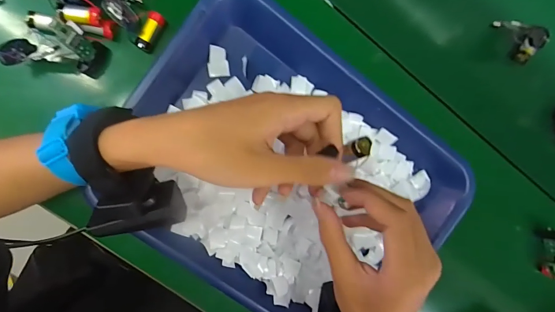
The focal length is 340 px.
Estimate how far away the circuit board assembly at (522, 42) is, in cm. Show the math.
Opposite edges: (492, 27), (546, 28)
Real span: about 5.8 cm
Span in the image = sqrt((546 - 492)^2 + (28 - 27)^2) = 54 px
Depth = focal length * real span / span in the image = 340 * 5.8 / 54 = 36.5 cm
